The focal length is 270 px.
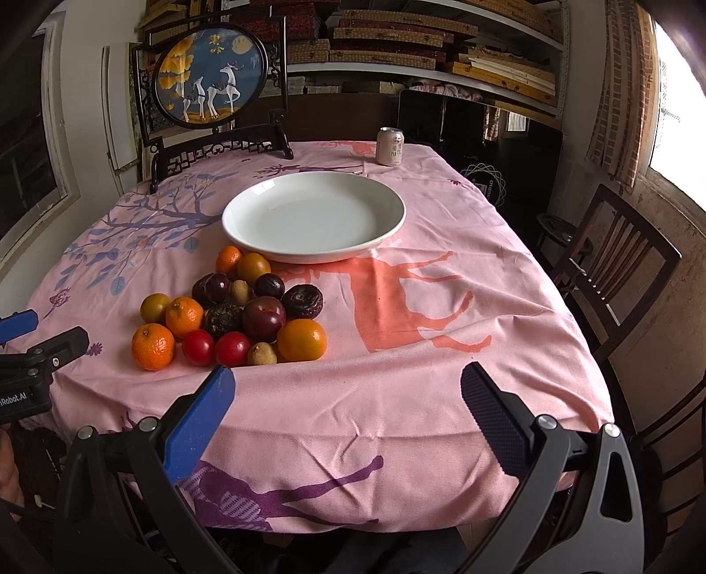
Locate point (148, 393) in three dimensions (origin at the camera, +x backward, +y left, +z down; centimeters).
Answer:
(-15.0, 14.9, 7.8)

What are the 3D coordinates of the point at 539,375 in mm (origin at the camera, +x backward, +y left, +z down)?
(-197, -177, 81)

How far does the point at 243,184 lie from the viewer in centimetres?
48.6

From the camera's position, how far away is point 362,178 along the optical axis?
43.7 centimetres

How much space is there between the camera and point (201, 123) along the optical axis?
0.530 m

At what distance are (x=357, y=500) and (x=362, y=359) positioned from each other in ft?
0.354

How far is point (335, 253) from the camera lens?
0.276 meters

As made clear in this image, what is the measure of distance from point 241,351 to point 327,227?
0.220 metres

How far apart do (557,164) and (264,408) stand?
5.640 feet

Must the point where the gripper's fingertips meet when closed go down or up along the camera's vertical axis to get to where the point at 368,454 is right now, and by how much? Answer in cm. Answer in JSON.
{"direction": "down", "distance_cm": 7.5}

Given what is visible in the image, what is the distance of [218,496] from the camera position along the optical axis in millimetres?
126

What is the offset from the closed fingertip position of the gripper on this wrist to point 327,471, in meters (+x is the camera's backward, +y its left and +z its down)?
(-0.019, 0.015, 0.083)

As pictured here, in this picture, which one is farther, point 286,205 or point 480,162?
point 480,162

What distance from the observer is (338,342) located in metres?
0.237

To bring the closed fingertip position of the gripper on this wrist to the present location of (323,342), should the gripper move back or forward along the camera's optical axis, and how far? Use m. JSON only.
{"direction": "forward", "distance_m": 0.083}

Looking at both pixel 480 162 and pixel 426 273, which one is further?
pixel 480 162

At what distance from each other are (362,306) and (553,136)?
1.561m

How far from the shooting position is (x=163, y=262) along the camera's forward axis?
1.024 ft

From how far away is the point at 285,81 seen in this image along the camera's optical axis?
1.804 feet

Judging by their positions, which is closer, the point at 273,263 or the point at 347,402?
the point at 347,402

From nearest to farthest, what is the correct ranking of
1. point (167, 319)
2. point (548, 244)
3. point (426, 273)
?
point (167, 319) → point (426, 273) → point (548, 244)

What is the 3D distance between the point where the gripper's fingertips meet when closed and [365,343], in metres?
0.109

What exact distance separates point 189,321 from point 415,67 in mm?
1448

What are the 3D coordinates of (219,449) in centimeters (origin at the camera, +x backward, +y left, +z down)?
(-14.9, 9.0, 11.2)

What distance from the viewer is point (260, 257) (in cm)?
27.4

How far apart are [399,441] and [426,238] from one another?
27.1 centimetres

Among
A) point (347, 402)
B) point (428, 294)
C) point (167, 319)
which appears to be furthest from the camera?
point (428, 294)
